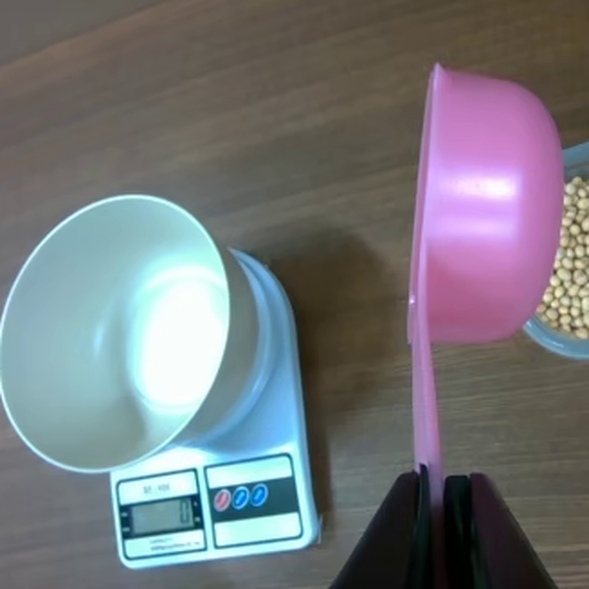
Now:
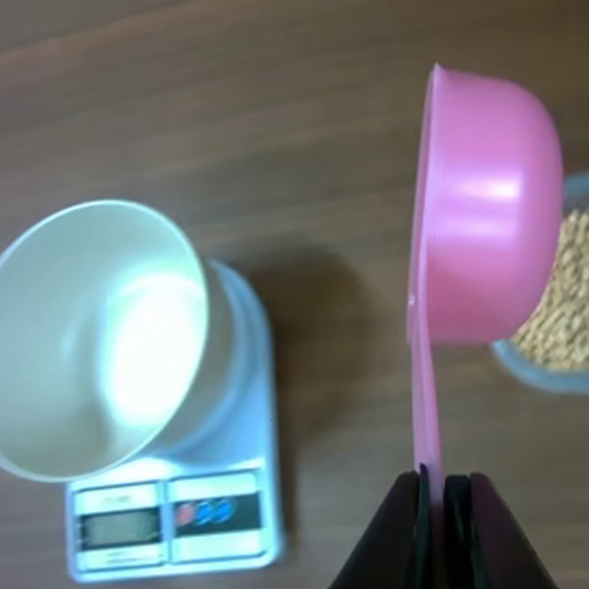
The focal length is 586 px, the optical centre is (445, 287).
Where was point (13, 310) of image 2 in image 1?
[43, 309]
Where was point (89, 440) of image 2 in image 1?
[126, 432]
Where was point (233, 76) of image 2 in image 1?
[240, 63]
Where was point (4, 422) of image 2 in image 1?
[43, 418]
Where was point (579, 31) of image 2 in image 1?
out of view
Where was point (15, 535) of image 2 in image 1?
[64, 527]
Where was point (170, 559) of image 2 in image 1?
[212, 544]
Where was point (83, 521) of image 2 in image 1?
[127, 510]
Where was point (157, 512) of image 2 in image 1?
[197, 499]
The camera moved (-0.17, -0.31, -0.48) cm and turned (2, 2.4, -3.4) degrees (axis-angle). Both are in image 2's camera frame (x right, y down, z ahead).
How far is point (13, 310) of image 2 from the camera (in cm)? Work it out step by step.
In image 1: (43, 309)
Lens distortion: too large to triangulate
Estimated depth ≈ 37.4 cm
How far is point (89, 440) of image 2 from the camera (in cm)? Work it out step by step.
In image 1: (126, 432)
Lens distortion: small
Without the rotation = (126, 432) rotated by (-2, -2.4, 3.4) degrees = (81, 437)
Shift in x = 81 - 89 = -8 px, too small to triangulate
Estimated depth ≈ 37.6 cm
